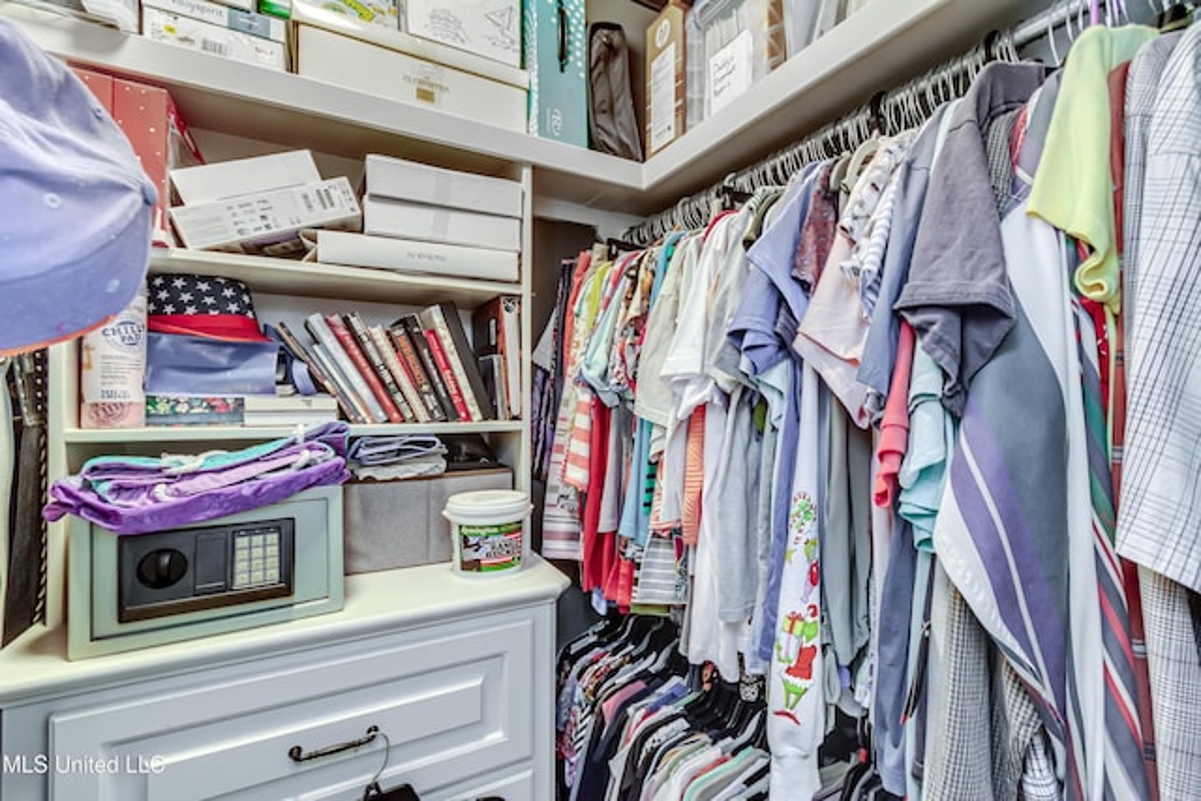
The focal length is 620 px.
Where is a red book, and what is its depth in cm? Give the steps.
Pixel: (363, 366)
Edges: (329, 316), (398, 421)
Size in the image = sqrt((398 - 329)^2 + (421 - 316)^2) = 126 px
Actual size: about 25.4 cm
Distance = focal length * actual size / size in the image = 620 * 25.4 / 126 = 125.0 cm
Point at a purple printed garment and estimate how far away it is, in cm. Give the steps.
Pixel: (197, 483)
Edges: (44, 509), (344, 456)
Size in the image = sqrt((344 - 44)^2 + (509 - 456)^2) = 305 px
Actual size: about 47.6 cm
Distance = focal length * actual size / size in the image = 620 * 47.6 / 305 = 96.8 cm
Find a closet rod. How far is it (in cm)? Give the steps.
Pixel: (828, 137)
Edges: (622, 239), (1012, 47)
Size in the image = sqrt((1012 - 622)^2 + (239 - 47)^2) = 435 px
Actual size: about 72.2 cm
Distance = focal length * actual size / size in the image = 620 * 72.2 / 435 = 102.9 cm
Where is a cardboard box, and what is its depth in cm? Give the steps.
Pixel: (415, 256)
Edges: (318, 244), (518, 271)
Size in the image = sqrt((518 - 318)^2 + (271 - 244)^2) = 202 px
Actual size: about 40.0 cm
Distance = focal length * actual size / size in the image = 620 * 40.0 / 202 = 122.8 cm
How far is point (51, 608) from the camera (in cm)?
99.7
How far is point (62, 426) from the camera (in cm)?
98.8
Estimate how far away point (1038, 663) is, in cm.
62.6
